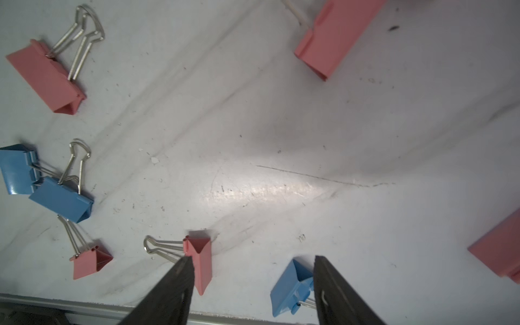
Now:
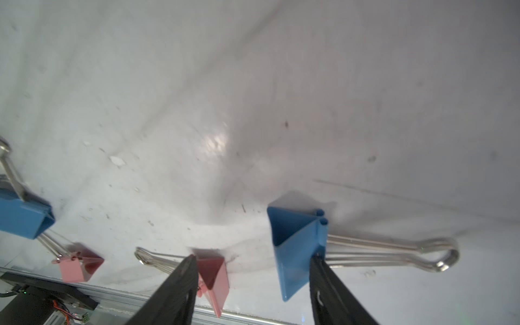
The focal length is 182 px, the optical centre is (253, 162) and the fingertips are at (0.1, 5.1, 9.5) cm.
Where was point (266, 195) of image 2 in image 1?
[234, 177]
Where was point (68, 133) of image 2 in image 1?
[132, 144]
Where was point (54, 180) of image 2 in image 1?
[107, 177]
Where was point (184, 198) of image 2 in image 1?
[188, 184]
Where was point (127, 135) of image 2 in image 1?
[165, 143]
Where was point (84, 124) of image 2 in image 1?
[143, 139]
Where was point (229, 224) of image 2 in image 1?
[214, 203]
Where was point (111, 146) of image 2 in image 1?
[154, 150]
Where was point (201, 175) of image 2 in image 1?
[199, 166]
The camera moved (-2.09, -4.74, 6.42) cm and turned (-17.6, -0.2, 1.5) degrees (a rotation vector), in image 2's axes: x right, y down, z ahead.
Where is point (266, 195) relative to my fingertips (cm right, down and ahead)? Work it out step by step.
In image 1: (234, 177)
Lens distortion: small
With the camera's turn undone = (234, 177) rotated by (17.6, 0.2, -1.5) degrees = (234, 121)
Disparity in y = 121 - 195 = -74 px
Pixels from centre = 121 - 162 = -41 px
Depth = (focal length · move down - pixels from centre · move ahead) / disparity = (182 · (-4.74) - (-41) · 6.42) / (-74) = (-862.68 - (-263.22)) / (-74) = -599.46 / (-74) = 8.1 cm
Right of the camera ≈ 0.5 cm
Down from the camera ≈ 1.3 cm
Offset = (right, down, depth) - fingertips = (0.5, 1.3, 8.1) - (0.1, 5.1, 9.5) = (0.4, -3.8, -1.4) cm
If I closed now, would that point be between the fingertips? no
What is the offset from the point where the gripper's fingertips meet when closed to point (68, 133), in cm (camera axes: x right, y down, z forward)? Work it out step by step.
In image 1: (132, 144)
Lens distortion: small
With the camera's turn undone = (132, 144) rotated by (17.6, 0.2, -1.5) degrees = (122, 88)
Disparity in x = 122 - 68 = 54 px
Pixels from centre = 122 - 253 = -131 px
Depth = (focal length · move right - pixels from centre · move ahead) / disparity = (182 · (-2.09) - (-131) · 6.42) / 54 = (-380.38 - (-841.02)) / 54 = 460.64 / 54 = 8.5 cm
Right of the camera = (x - centre x) · depth / focal length = (68 - 253) · 8.5 / 182 = -8.6 cm
Down from the camera = (y - centre y) · depth / focal length = (133 - 162) · 8.5 / 182 = -1.4 cm
Offset = (right, down, depth) - fingertips = (-8.6, -1.4, 8.5) - (0.1, 5.1, 9.5) = (-8.7, -6.5, -1.0) cm
If I closed now, would that point be between the fingertips? no
